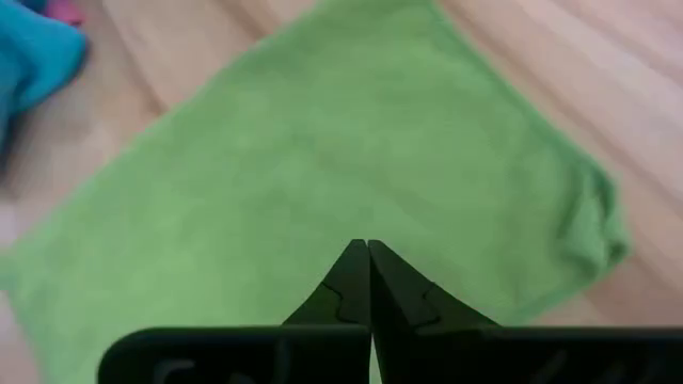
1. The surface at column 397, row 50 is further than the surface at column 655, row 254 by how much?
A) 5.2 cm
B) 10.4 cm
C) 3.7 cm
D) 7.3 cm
A) 5.2 cm
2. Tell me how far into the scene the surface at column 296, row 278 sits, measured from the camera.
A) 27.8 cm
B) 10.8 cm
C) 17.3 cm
C) 17.3 cm
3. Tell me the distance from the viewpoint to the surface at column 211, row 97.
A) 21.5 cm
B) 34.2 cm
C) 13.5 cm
A) 21.5 cm
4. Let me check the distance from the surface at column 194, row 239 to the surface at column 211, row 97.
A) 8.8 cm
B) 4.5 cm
A) 8.8 cm
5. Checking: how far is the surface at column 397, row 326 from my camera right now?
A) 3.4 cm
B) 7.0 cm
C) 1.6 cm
B) 7.0 cm
